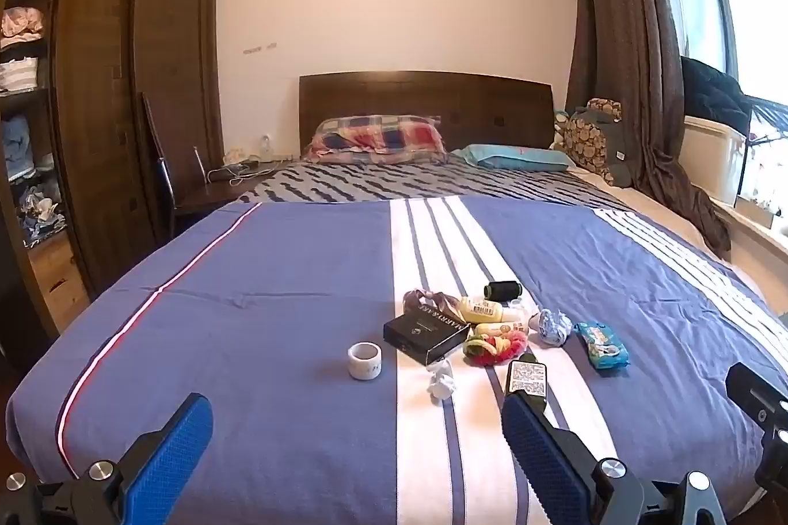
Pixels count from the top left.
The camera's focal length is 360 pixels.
Operator: Who's farther from the camera here, the black box or the blue cover at (328,487)?
Robot: the black box
Operator: Measured side to side, is the black box larger than 0.1m?
Robot: no
